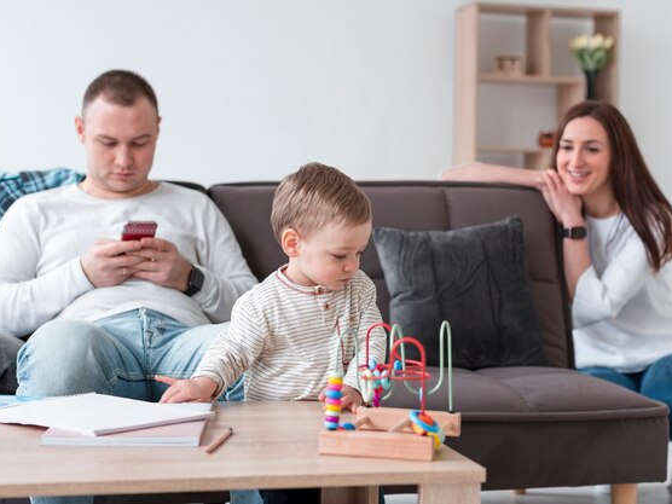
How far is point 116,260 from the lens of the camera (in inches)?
90.0

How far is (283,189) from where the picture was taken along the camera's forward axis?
1.68 metres

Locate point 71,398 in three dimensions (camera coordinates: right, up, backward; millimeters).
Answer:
(-395, -219, -1541)

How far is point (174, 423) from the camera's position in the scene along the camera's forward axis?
139 cm

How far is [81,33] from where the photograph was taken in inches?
202

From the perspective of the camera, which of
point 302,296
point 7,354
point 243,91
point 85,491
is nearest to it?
point 85,491

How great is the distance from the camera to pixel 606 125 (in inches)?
112

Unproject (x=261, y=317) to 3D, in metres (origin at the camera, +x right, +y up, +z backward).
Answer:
(-0.12, -0.11, -1.71)

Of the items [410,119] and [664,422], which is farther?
[410,119]

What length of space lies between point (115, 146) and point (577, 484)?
131cm

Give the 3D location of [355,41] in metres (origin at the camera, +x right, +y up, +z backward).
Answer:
(0.11, 1.14, -5.58)

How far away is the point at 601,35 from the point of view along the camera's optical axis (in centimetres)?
574

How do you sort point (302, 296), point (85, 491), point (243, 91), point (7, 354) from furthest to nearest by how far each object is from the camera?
point (243, 91)
point (7, 354)
point (302, 296)
point (85, 491)

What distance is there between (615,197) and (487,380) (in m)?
0.80

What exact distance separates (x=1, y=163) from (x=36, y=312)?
9.54 ft

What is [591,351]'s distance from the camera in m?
2.81

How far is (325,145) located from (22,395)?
393 cm

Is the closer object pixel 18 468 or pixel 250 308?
pixel 18 468

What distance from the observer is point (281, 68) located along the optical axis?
5430mm

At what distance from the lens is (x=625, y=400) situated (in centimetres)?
227

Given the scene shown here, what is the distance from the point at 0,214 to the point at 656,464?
168 cm

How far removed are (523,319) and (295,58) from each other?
3.15 meters

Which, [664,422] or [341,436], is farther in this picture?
[664,422]
